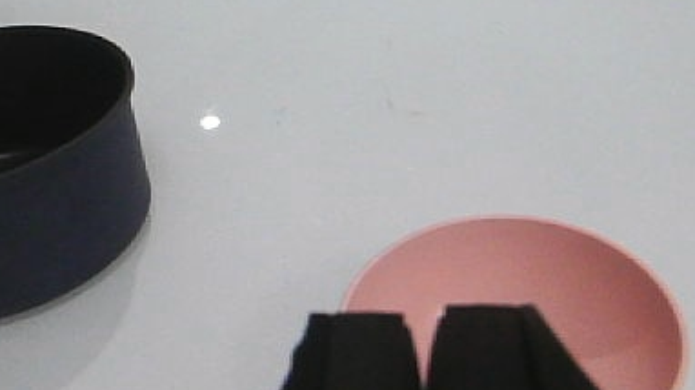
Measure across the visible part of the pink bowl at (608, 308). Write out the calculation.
Real size ≈ 13.1 cm
Edge pixels: (369, 264), (687, 351)
Size in pixels = √((687 − 369)² + (351 − 264)²) = 330 px
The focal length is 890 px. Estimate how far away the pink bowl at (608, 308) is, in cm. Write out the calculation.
Distance = focal length × real size / size in pixels = 890 × 13.1 / 330 = 35.3 cm
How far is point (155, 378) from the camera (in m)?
0.410
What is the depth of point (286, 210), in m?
0.511
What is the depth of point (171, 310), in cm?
44.6
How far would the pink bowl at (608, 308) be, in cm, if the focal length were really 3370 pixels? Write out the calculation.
Distance = focal length × real size / size in pixels = 3370 × 13.1 / 330 = 133.8 cm
